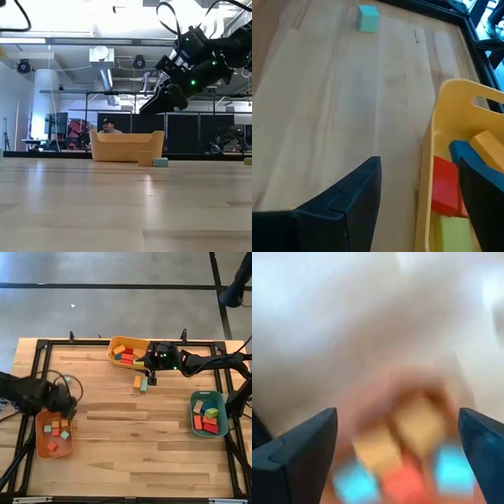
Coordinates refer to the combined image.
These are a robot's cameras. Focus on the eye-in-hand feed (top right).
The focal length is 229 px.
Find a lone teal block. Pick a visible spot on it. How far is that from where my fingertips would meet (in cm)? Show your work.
Where the fingertips would meet: pixel (423, 165), depth ≈ 10.9 cm
Lone teal block: pixel (367, 17), depth ≈ 36.9 cm
Ahead = object depth − fingertip depth = 36.9 − 10.9 = 26.0 cm
Right of the fingertips ≈ -6.5 cm
Down from the fingertips ≈ -19.6 cm
Straight-line distance = √(ahead² + right² + down²) = √(26.0² + (-6.5)² + (-19.6)²) = 33.2 cm
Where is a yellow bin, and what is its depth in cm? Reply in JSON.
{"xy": [502, 140], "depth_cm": 28.1}
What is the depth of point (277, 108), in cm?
24.4
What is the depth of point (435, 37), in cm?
45.4
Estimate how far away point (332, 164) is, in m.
0.226
